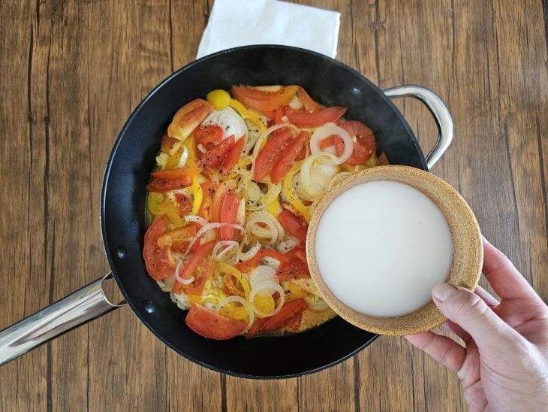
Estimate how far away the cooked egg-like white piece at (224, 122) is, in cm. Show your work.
Edges: (210, 112), (245, 135)
Real span ≈ 3.9 cm
Span in pixels = √((245 - 210)² + (135 - 112)²) = 42 px
Focal length ≈ 470 px
Depth = focal length × real span / span in pixels = 470 × 3.9 / 42 = 43.6 cm
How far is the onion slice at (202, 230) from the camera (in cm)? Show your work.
Edges: (192, 215), (206, 242)
Real span ≈ 2.9 cm
Span in pixels = √((206 - 192)² + (242 - 215)²) = 30 px
Depth = focal length × real span / span in pixels = 470 × 2.9 / 30 = 45.4 cm
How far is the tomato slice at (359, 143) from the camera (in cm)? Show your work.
Edges: (354, 120), (354, 166)
Real span ≈ 4.4 cm
Span in pixels = 166 - 120 = 46 px
Depth = focal length × real span / span in pixels = 470 × 4.4 / 46 = 45.0 cm
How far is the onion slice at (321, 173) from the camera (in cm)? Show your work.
Edges: (317, 153), (317, 199)
Real span ≈ 4.3 cm
Span in pixels = 199 - 153 = 46 px
Depth = focal length × real span / span in pixels = 470 × 4.3 / 46 = 43.9 cm
